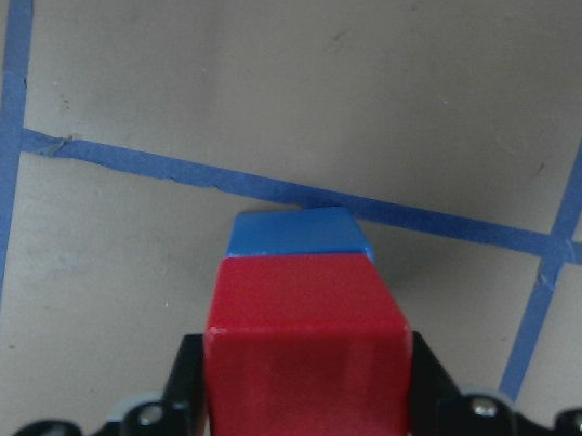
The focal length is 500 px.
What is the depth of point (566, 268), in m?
0.220
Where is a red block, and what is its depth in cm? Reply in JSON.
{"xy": [309, 337], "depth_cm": 12.6}
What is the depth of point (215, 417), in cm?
12.9
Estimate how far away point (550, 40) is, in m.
0.200
